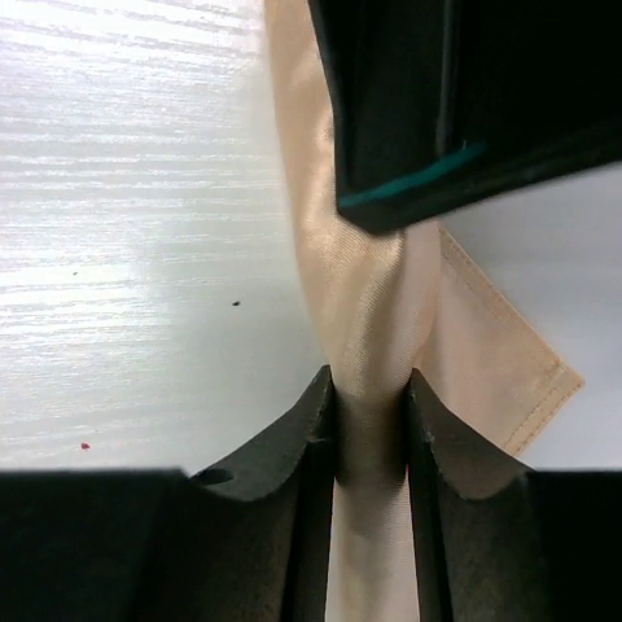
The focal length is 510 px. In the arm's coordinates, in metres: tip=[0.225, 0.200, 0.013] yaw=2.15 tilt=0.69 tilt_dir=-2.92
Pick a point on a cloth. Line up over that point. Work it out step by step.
Cloth: pixel (399, 301)
Spot straight below the gripper: (369, 382)
Error right in the image ≈ 0.004 m
Error up in the image ≈ 0.027 m
Image right, in the arm's axes = (cos(yaw), sin(yaw)) = (cos(2.15), sin(2.15)) = (-0.547, 0.837)
Image up, in the arm's axes = (-sin(yaw), cos(yaw)) = (-0.837, -0.547)
Move = error right * image right + error up * image up = 0.004 * (-0.547, 0.837) + 0.027 * (-0.837, -0.547) = (-0.025, -0.011) m
Goal = tip + move = (0.225, 0.200) + (-0.025, -0.011) = (0.200, 0.189) m
Distance to move = sqrt((-0.025)^2 + (-0.011)^2) = 0.027 m
Lined up to begin with (within 0.02 m)? 0.027 >= 0.02, so no
